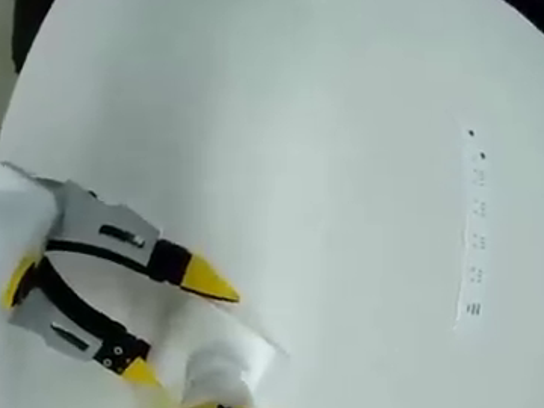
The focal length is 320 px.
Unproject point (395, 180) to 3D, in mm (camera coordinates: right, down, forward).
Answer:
(143, -31, 352)

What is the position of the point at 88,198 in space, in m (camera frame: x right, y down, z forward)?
(-0.102, -0.006, 0.158)

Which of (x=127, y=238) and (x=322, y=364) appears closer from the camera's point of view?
(x=127, y=238)

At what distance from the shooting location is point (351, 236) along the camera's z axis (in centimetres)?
32.7

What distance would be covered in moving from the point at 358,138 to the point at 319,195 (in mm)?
88

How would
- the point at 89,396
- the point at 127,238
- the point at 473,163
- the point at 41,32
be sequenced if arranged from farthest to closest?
1. the point at 473,163
2. the point at 41,32
3. the point at 89,396
4. the point at 127,238

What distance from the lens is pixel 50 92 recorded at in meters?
0.29

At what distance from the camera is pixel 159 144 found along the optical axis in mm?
304

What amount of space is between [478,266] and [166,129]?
0.42m

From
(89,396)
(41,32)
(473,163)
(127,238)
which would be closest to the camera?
(127,238)

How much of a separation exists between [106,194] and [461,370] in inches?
19.12

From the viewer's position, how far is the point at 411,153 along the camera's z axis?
0.36 metres

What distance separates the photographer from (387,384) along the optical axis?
12.10 inches

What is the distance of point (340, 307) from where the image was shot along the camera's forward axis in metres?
0.31

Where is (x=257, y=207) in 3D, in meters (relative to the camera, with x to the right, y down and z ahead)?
(-0.014, 0.004, 0.311)

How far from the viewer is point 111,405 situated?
0.793 ft

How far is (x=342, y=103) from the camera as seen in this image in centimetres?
35.6

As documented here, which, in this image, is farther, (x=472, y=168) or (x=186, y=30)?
(x=472, y=168)

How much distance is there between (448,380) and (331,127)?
1.137 feet

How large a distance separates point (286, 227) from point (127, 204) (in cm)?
15.7

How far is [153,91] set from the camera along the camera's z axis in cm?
31.3

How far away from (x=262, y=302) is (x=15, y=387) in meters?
0.29

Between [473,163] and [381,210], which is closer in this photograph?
[381,210]
